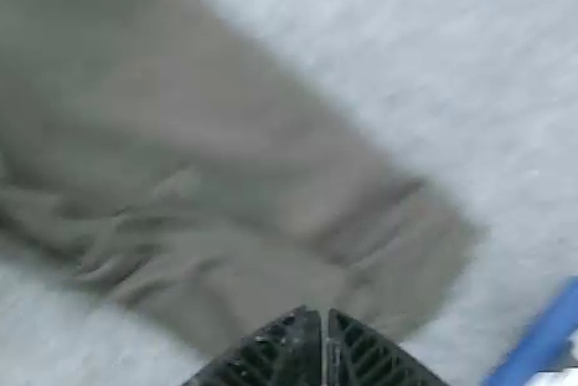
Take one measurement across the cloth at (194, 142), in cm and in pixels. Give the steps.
Real size ~ 13.6 cm
Opposite edges: (94, 288), (259, 49)
Apparent size = sqrt((259 - 94)**2 + (288 - 49)**2) = 290 px
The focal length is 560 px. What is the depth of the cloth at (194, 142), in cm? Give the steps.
Depth = focal length * real size / apparent size = 560 * 13.6 / 290 = 26.3 cm
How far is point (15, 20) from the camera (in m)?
0.247
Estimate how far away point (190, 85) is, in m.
0.264
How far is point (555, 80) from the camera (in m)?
0.303
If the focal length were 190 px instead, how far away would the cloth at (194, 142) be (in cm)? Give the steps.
Depth = focal length * real size / apparent size = 190 * 13.6 / 290 = 8.9 cm
